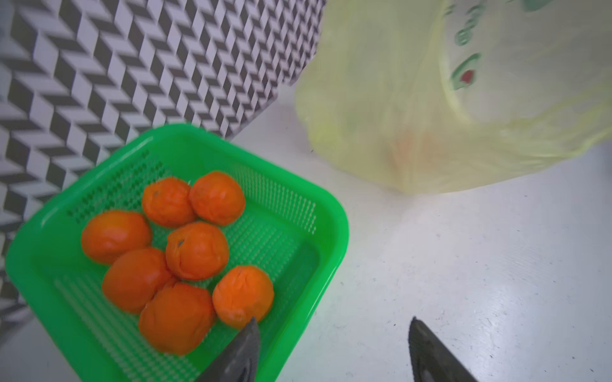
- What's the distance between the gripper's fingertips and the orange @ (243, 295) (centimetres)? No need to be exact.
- Distance is 19 cm.
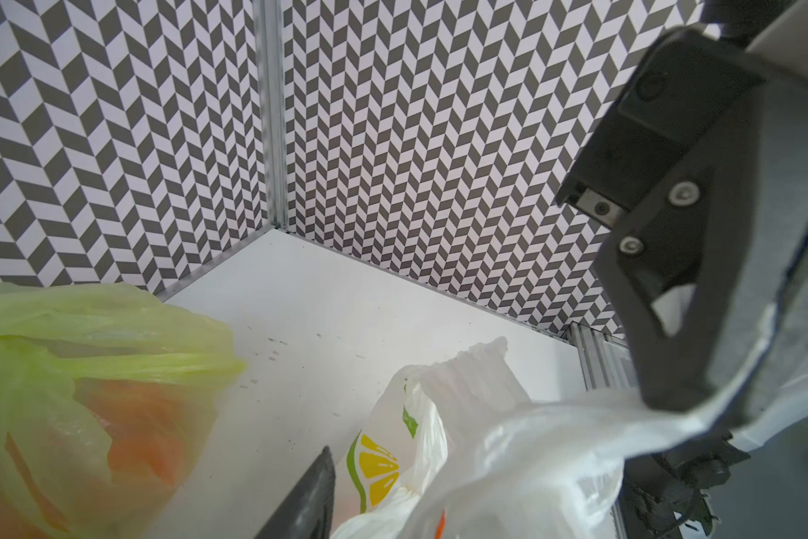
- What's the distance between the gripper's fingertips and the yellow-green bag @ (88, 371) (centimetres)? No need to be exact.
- Distance is 26 cm.
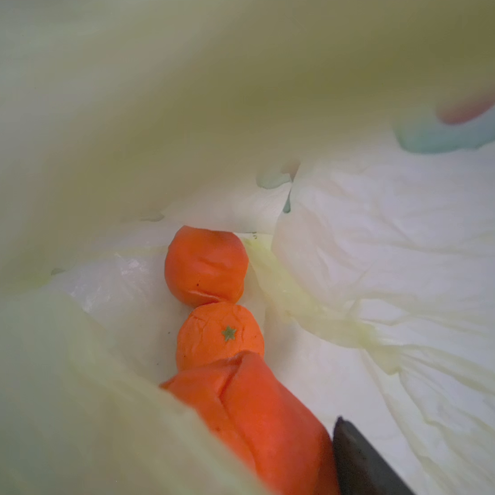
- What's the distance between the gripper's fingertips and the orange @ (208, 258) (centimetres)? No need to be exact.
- Distance is 13 cm.
